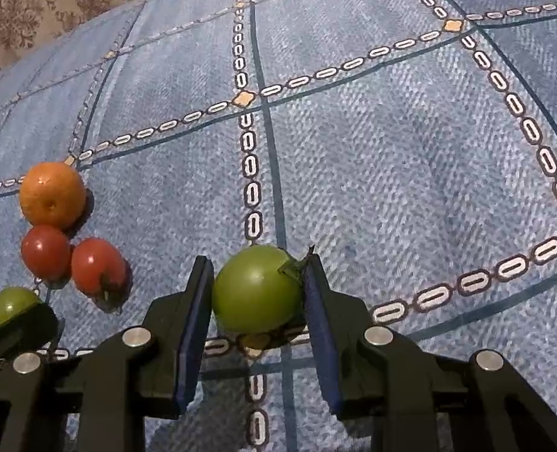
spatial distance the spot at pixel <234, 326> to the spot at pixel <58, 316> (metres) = 0.104
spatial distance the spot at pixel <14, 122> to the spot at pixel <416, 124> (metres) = 0.332
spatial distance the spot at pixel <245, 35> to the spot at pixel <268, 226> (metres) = 0.153
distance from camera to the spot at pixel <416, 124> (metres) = 0.151
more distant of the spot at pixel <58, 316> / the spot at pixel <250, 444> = spot at pixel <58, 316>
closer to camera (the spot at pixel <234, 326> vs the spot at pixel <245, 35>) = spot at pixel <234, 326>
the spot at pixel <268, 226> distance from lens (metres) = 0.152
